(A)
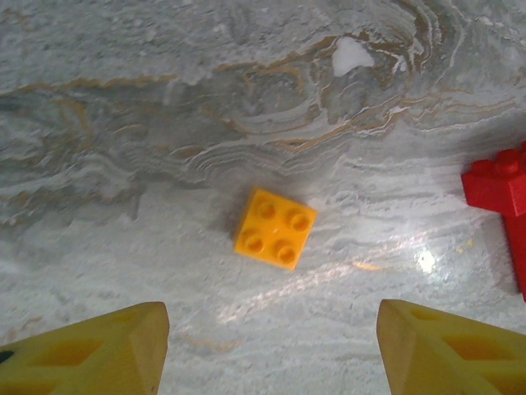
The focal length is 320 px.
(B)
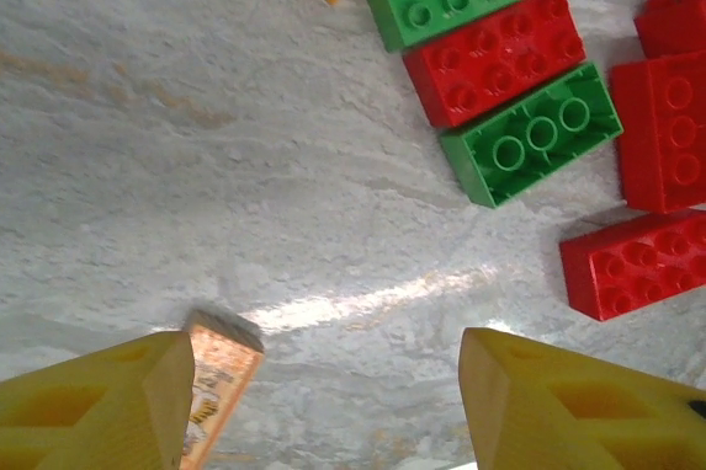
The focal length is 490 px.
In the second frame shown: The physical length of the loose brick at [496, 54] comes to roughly 0.066 metres.
